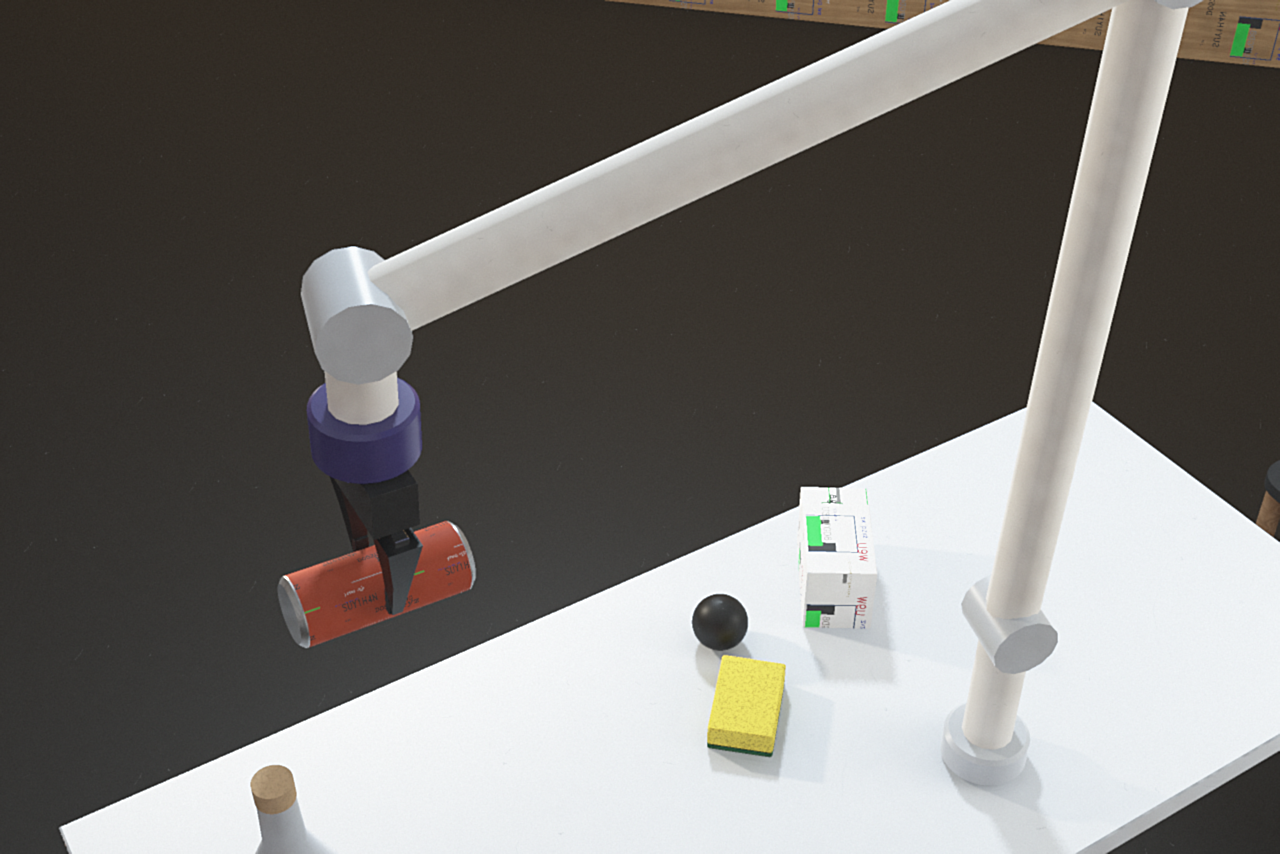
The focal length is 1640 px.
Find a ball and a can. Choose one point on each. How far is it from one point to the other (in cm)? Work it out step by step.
Ball: pixel (720, 622), depth ≈ 160.2 cm
Can: pixel (361, 586), depth ≈ 115.0 cm
Gap in the image plane ≈ 28.5 cm
Depth gap = 160.2 - 115.0 = 45.2 cm
Distance = √(gap in the image plane² + depth gap²) = √(28.5² + 45.2²) = 53.4 cm
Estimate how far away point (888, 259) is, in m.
3.509
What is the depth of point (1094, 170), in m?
1.125
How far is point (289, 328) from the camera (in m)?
3.321
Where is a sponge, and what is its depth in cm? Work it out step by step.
Position in the image: (746, 706)
Edges: (713, 700), (779, 711)
Span in the image = √((779 - 713)² + (711 - 700)²) = 67 px
Real span ≈ 6.3 cm
Depth = focal length · real span / span in the image = 1640 · 6.3 / 67 = 154.2 cm
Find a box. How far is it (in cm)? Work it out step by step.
Position in the image: (836, 558)
Edges: (837, 488), (837, 627)
Span in the image = 627 - 488 = 139 px
Real span ≈ 14.6 cm
Depth = focal length · real span / span in the image = 1640 · 14.6 / 139 = 172.3 cm
